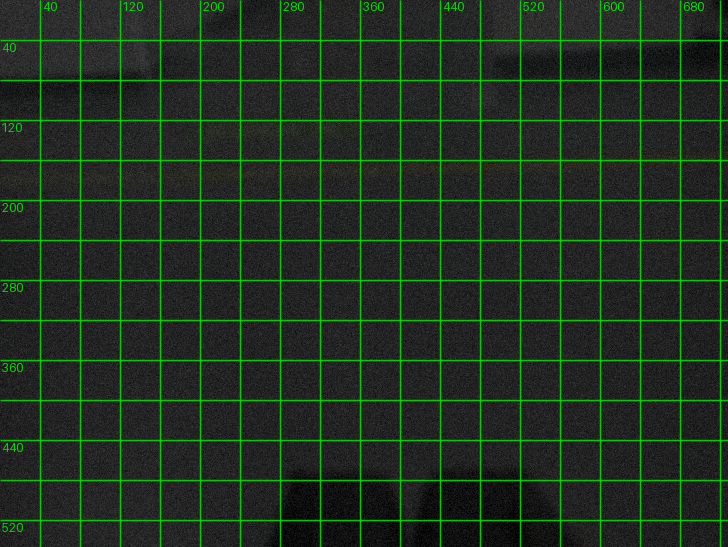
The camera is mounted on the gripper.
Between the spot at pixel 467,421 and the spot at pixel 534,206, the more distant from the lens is the spot at pixel 534,206.
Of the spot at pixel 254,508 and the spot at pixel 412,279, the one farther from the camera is the spot at pixel 412,279.
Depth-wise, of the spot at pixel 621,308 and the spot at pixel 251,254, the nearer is the spot at pixel 621,308.
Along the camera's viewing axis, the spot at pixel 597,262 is 2.4 m out.
